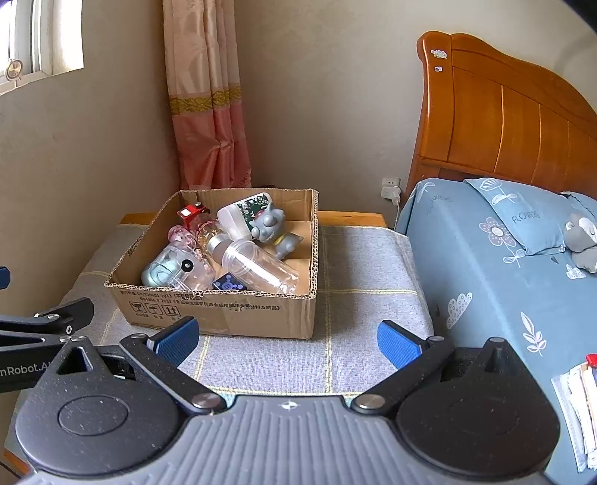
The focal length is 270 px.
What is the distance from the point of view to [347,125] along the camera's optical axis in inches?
41.20

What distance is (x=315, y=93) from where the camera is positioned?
38.24 inches

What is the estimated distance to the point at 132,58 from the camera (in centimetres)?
51.0

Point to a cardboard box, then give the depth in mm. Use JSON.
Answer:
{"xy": [224, 317], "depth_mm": 296}

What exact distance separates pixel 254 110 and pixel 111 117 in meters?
0.652

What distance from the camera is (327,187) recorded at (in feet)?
4.067

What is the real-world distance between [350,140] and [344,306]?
937 mm

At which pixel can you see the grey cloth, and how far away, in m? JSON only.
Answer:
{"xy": [366, 261], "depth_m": 0.432}

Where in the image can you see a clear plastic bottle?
(261, 267)

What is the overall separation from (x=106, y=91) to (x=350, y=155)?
3.176ft

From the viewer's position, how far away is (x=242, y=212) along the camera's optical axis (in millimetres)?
406

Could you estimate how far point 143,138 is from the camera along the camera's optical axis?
672mm

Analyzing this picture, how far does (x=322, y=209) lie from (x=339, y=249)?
890mm

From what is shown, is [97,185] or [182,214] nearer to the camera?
[182,214]

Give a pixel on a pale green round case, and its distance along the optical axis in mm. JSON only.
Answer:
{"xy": [161, 274], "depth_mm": 330}

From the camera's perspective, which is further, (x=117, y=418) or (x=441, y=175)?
(x=441, y=175)

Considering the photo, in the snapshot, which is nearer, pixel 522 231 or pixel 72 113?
pixel 72 113

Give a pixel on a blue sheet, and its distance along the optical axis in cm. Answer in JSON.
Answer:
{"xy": [504, 269], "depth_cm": 56.9}

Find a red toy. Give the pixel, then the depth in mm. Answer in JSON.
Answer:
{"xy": [190, 215], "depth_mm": 421}

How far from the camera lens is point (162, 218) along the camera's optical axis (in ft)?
1.369

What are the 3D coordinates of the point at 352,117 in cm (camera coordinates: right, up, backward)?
(26.3, 57.1, -102.3)

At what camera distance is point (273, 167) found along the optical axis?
1.190 meters

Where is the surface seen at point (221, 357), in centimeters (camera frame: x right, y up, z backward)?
(-7.8, -11.8, -30.3)
